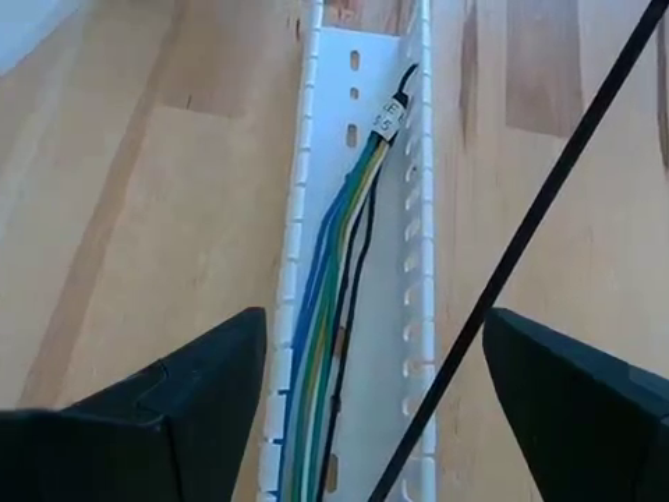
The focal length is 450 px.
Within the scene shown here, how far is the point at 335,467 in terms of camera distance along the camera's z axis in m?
0.18

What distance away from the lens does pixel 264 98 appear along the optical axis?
22.5 cm

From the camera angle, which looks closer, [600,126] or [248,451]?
[248,451]

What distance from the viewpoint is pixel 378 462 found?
178 mm

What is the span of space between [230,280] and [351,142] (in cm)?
8.9

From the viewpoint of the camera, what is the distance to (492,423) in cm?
18.7

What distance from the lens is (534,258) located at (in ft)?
0.70

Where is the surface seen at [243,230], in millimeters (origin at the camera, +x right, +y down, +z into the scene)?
(-41, -9, 203)

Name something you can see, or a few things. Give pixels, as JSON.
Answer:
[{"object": "cables", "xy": [335, 279]}, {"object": "white slotted channel", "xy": [418, 222]}, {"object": "ziptie", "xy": [537, 209]}]

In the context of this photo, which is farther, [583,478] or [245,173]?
[245,173]

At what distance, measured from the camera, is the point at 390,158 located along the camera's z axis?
222 mm

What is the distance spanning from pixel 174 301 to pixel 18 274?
0.07 meters

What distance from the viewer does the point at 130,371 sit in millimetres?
179

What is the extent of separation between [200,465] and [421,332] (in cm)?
13.8

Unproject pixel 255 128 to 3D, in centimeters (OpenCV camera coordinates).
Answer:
(-3.8, -5.9, 22.0)

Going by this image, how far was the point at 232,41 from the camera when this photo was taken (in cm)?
23.4

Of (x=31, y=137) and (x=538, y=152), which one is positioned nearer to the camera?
(x=31, y=137)

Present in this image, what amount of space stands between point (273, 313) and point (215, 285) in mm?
28
